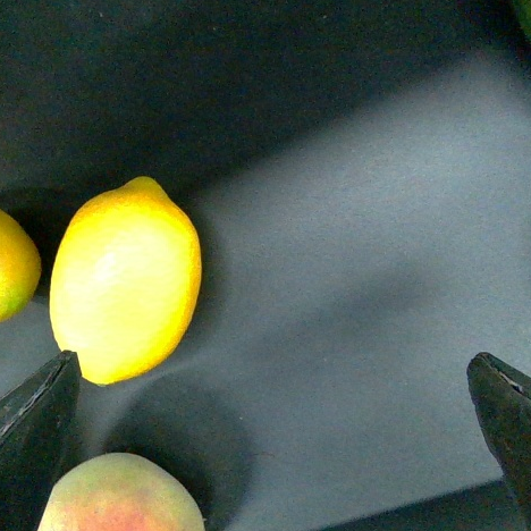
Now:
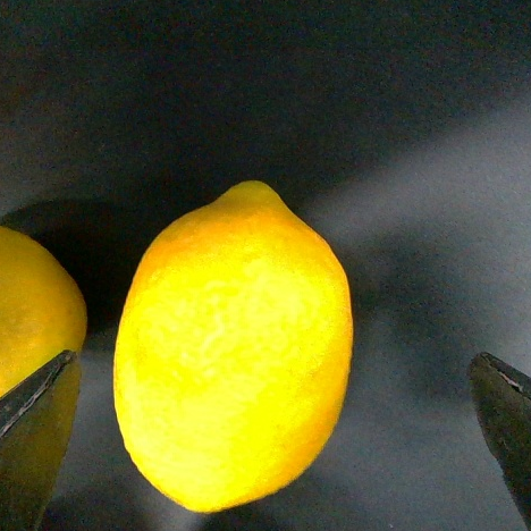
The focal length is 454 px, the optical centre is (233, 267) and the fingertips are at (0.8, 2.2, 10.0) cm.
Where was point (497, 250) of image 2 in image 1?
[291, 231]
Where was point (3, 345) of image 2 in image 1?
out of view
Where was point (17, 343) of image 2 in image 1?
out of view
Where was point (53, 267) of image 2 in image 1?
[19, 231]
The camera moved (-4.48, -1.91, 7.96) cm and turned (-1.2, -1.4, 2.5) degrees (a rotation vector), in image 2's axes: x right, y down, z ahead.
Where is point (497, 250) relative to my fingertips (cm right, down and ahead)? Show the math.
Same point in image 1: (291, 231)
Lens distortion: small
Without the rotation = (291, 231) rotated by (1.2, 1.4, -2.5) degrees = (301, 219)
Disparity in x = 301 − 497 = -196 px
Pixels from centre = 301 − 233 = 68 px
Depth = (focal length × move right − pixels from centre × move ahead) / disparity = (454 × (-4.48) − 68 × 7.96) / (-196) = (-2033.92 − 541.28) / (-196) = -2575.2 / (-196) = 13.1 cm
Right of the camera = (x − centre x) × depth / focal length = (497 − 233) × 13.1 / 454 = 7.6 cm
Down from the camera = (y − centre y) × depth / focal length = (250 − 267) × 13.1 / 454 = -0.5 cm
Offset = (right, down, depth) − fingertips = (7.6, -0.5, 13.1) − (0.8, 2.2, 10.0) = (6.8, -2.7, 3.1) cm
Between the fingers? no
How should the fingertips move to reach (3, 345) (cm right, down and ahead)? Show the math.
Same point in image 1: out of view, so can't triangulate
Depth by eye ≈ 13.7 cm
Right of the camera = (x − centre x) × depth / focal length = (3 − 233) × 13.7 / 454 = -6.9 cm
Down from the camera = (y − centre y) × depth / focal length = (345 − 267) × 13.7 / 454 = 2.4 cm
Offset = (right, down, depth) − fingertips = (-6.9, 2.4, 13.7) − (0.8, 2.2, 10.0) = (-7.7, 0.2, 3.7) cm
Between the fingers? no
